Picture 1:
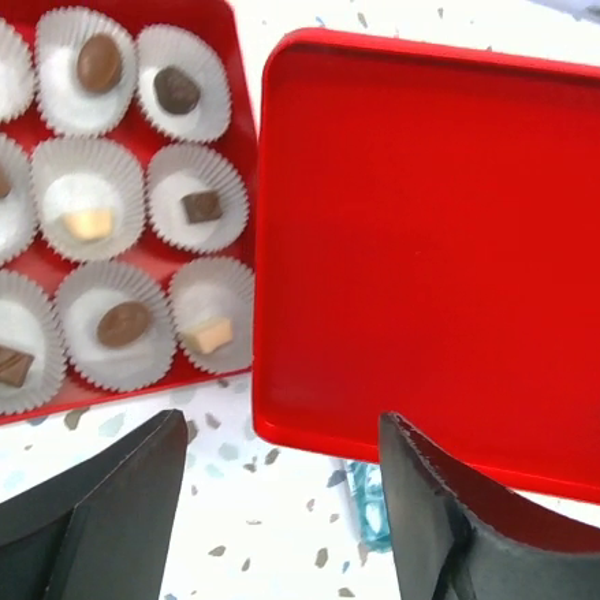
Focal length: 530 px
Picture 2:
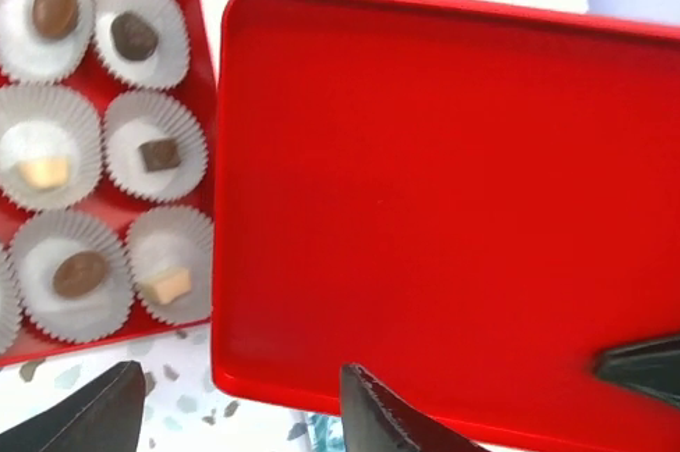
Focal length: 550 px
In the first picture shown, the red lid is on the right.
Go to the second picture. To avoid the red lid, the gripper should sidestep left.
